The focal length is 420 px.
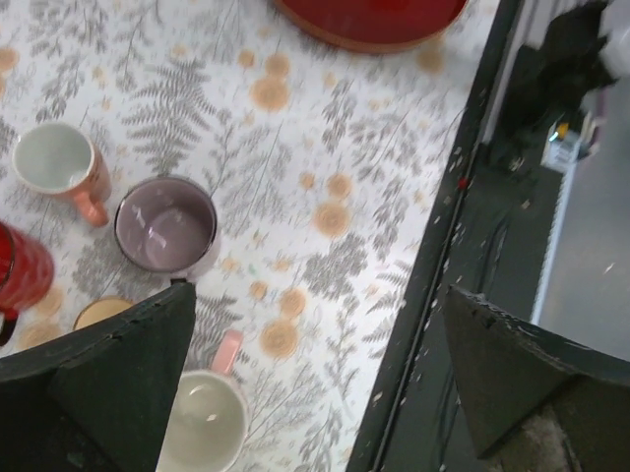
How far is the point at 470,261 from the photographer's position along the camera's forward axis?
50.2 cm

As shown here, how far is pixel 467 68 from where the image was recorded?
0.57 meters

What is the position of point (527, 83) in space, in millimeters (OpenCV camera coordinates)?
(270, -195, 532)

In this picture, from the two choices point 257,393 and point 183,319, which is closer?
point 183,319

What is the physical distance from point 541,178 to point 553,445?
53.7cm

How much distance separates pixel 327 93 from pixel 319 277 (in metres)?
0.23

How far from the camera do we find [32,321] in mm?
425

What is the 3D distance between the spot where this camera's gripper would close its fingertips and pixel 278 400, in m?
0.33

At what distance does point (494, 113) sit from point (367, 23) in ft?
0.67

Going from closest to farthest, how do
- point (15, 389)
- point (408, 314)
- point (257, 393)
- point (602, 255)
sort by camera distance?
point (15, 389) → point (257, 393) → point (408, 314) → point (602, 255)

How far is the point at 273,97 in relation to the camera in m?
0.52

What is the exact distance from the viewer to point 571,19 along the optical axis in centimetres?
43.0

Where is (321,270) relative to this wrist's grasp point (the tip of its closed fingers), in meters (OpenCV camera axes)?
(0.007, 0.019, 0.327)

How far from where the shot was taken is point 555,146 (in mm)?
553

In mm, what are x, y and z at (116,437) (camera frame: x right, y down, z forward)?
(-44, 45, 93)

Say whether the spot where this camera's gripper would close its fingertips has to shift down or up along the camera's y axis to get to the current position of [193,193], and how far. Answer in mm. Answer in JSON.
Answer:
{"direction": "up", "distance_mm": 61}

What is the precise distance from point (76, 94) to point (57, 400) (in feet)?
1.67

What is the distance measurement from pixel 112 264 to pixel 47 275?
5.9 cm

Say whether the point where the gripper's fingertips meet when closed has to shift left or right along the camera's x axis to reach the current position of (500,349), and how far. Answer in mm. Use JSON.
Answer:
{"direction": "right", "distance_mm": 43}

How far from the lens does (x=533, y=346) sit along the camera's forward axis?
8.8 cm

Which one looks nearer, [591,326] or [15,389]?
[15,389]

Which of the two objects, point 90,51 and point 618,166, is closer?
point 90,51

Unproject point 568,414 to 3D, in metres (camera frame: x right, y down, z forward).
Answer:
(0.044, 0.031, 0.071)

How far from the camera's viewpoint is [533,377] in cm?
8.3

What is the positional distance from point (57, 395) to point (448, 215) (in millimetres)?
495

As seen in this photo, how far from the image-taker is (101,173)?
408mm

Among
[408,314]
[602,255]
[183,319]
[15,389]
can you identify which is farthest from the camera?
[602,255]
